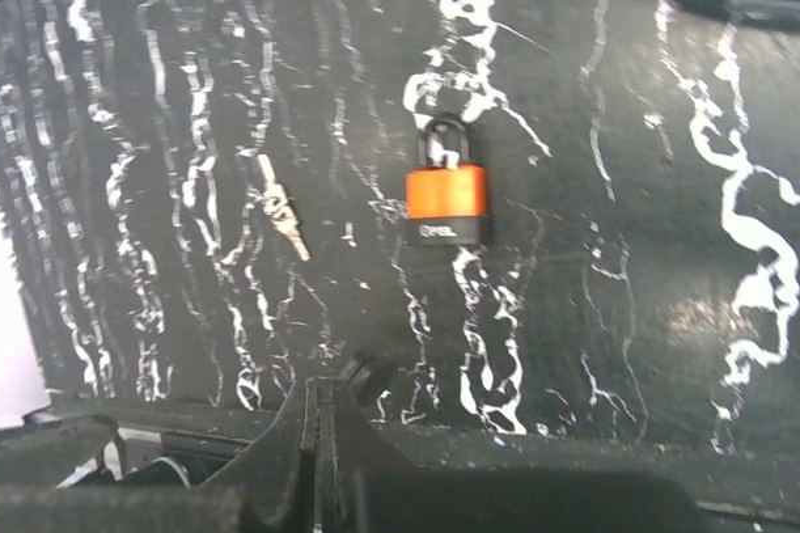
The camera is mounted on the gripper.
Am I right that the padlock located at (445, 190) is wider than 10 cm? Answer: Nope
what is distance between the padlock located at (445, 190) and the black shackle located at (445, 121) Answer: 4 cm
Could you estimate how far the black shackle located at (445, 121) is from the camera? Answer: 32 cm
